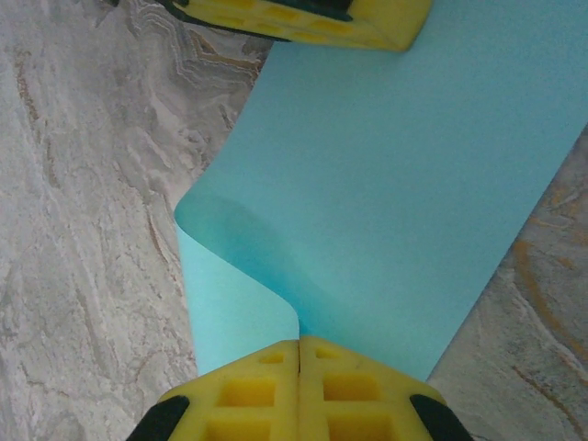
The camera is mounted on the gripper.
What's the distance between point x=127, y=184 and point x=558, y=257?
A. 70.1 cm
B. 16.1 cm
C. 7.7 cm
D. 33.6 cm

B

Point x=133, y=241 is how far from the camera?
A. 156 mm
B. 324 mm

A

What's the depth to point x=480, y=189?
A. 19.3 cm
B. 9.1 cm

B

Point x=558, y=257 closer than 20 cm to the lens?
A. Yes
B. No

A

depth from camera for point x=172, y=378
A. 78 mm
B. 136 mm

B

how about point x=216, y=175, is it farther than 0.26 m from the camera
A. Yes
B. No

B

